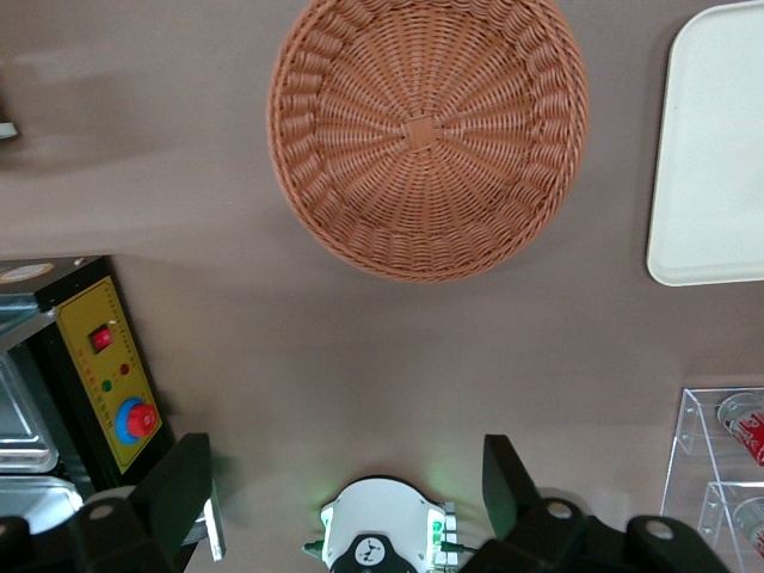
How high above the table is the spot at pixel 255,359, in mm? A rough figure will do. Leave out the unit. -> 0
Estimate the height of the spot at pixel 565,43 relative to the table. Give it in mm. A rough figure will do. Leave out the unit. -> 58
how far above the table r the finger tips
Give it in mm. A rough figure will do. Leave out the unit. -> 377
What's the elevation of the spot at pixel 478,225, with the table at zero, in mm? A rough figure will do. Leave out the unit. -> 17
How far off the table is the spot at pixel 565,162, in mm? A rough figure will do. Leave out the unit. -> 56
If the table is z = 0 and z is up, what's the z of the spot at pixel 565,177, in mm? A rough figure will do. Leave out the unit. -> 57
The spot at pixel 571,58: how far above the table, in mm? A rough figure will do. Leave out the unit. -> 57
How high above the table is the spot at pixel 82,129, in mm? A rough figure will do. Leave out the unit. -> 0
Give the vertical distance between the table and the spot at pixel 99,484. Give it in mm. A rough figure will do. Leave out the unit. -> 132
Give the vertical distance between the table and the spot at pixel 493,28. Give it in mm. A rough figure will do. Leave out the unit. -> 18
